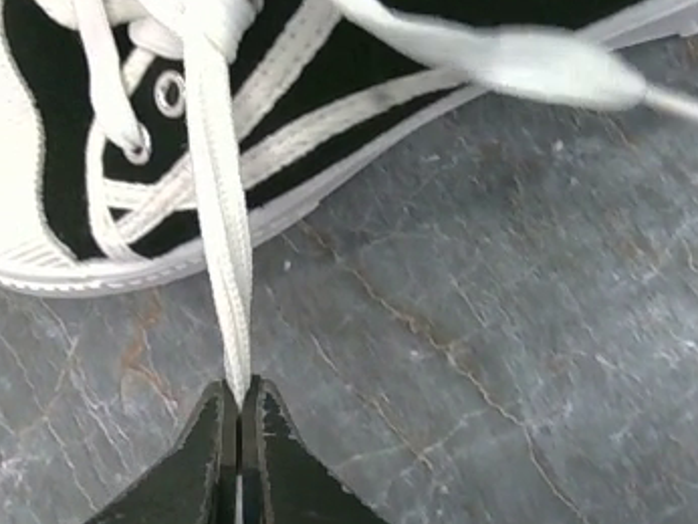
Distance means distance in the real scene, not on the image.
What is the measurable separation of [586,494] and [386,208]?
79mm

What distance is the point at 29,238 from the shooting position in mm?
183

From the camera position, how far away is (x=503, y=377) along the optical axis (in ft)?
0.61

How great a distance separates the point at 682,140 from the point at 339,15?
0.280ft

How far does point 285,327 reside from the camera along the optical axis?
0.671 ft

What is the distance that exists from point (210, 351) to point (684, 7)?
0.14m

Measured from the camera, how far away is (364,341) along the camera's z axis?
19.7cm

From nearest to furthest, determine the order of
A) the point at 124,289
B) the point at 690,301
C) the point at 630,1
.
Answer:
the point at 630,1 < the point at 690,301 < the point at 124,289

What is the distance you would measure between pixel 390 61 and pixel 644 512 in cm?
11.4

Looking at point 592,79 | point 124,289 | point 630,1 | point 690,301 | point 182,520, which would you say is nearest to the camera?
point 182,520

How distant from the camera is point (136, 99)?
15.5cm

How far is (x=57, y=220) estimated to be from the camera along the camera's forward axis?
179 mm

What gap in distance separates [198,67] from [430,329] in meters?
0.09

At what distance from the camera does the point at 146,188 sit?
0.526ft

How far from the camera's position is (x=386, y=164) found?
0.19 m

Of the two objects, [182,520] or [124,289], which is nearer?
[182,520]

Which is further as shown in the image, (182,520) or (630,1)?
(630,1)

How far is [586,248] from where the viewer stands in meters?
0.18

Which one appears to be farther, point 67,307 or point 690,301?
point 67,307

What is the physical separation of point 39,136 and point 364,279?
8.6 centimetres

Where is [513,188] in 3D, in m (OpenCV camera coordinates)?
(0.036, -0.016, 0.184)

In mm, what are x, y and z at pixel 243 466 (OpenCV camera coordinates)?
(-14, 27, 102)

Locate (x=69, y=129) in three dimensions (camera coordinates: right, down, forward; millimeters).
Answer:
(-64, -30, 176)
